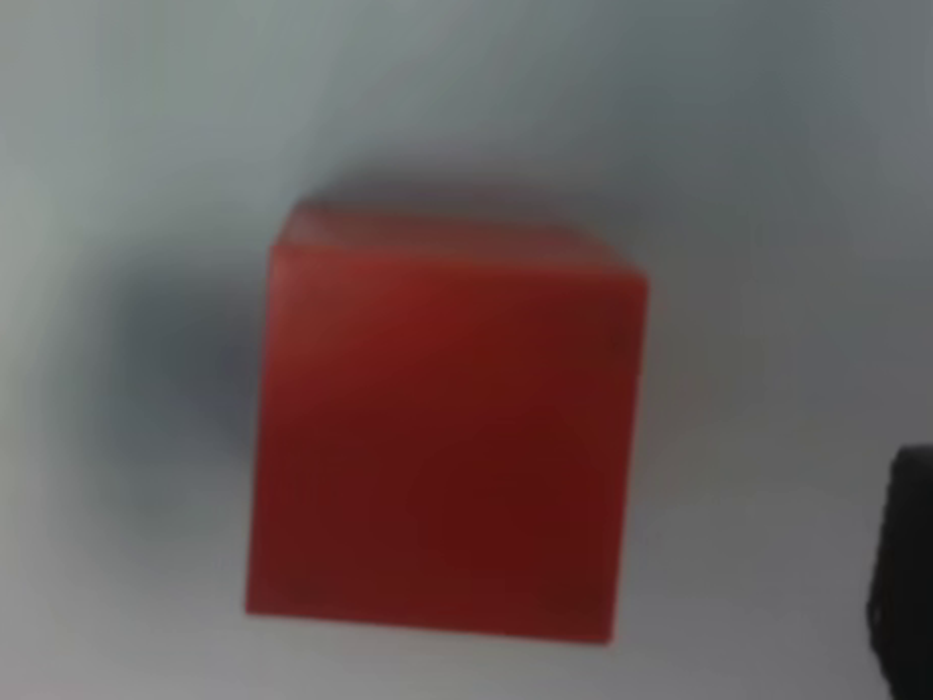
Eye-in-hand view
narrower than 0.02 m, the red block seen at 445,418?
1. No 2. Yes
1.
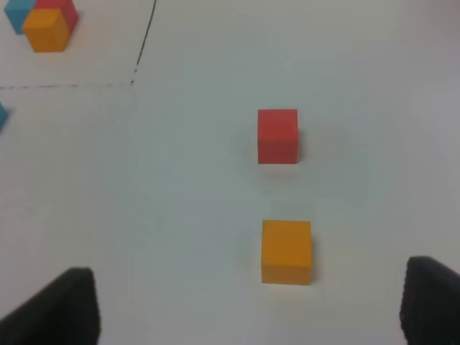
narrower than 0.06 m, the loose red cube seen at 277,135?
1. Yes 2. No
1.
